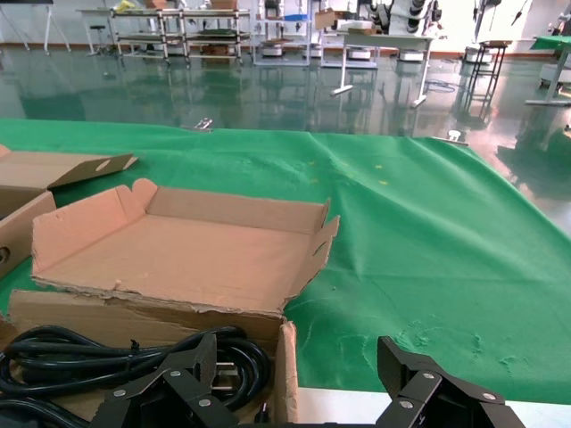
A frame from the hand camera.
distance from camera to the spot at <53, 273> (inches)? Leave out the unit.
12.3
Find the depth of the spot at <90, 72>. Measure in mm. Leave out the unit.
4468
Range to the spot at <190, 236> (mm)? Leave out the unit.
398
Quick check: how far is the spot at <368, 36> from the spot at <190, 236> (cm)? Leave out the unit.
289.6
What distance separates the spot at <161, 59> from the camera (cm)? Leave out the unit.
507.9
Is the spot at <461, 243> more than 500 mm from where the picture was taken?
no
